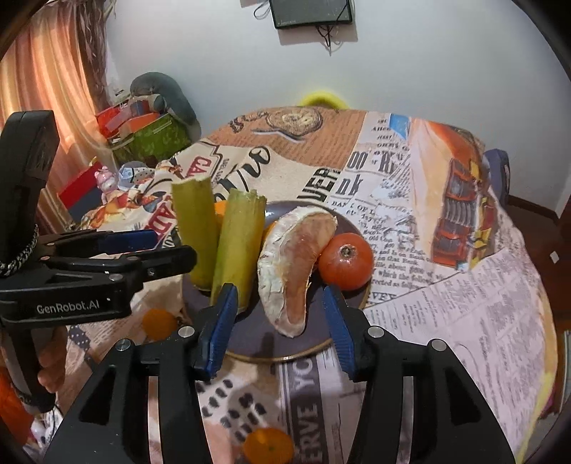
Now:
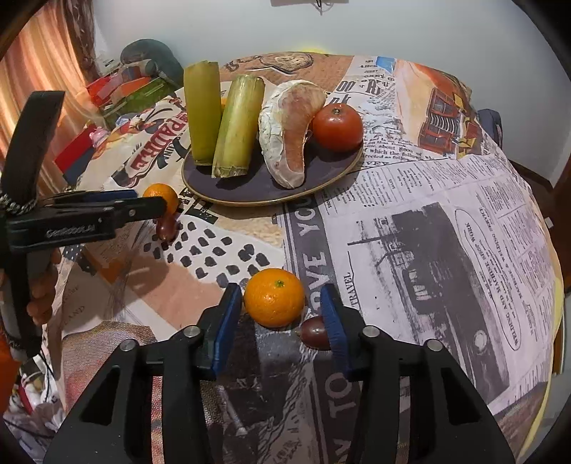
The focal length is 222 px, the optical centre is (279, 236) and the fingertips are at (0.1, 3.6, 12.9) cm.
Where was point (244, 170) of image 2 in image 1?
[243, 308]
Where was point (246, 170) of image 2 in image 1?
[245, 308]
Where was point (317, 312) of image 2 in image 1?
[304, 452]
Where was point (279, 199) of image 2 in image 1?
[277, 358]
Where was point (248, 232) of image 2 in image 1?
[248, 380]
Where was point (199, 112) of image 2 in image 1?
[193, 239]
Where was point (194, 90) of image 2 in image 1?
[185, 216]
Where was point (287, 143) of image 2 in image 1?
[288, 297]
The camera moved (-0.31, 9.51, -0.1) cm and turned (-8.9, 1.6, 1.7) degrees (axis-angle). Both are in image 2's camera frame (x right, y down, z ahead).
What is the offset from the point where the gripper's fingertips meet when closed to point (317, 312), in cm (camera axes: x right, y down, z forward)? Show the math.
Match in image 1: (304, 452)
Lens distortion: too large to triangulate
Depth ≈ 12.8 cm
Right of the camera ≈ 2.3 cm
Down from the camera ≈ 4.6 cm
From the fingertips = (right, down, depth) - fingertips = (2.3, 4.6, 12.8) - (0.1, 3.6, 12.9) = (2.2, 1.0, -0.1) cm
Between the fingers? maybe
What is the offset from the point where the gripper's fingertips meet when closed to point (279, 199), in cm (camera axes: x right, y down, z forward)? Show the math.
Match in image 1: (277, 358)
Lens distortion: too large to triangulate
Depth ≈ 16.1 cm
Right of the camera = (x - centre x) · depth / focal length = (279 - 279) · 16.1 / 222 = 0.0 cm
Down from the camera = (y - centre y) · depth / focal length = (199 - 236) · 16.1 / 222 = -2.7 cm
From the fingertips = (right, down, depth) - fingertips = (0.0, -2.7, 16.1) - (0.1, 3.6, 12.9) = (-0.1, -6.3, 3.2) cm
Between the fingers? no
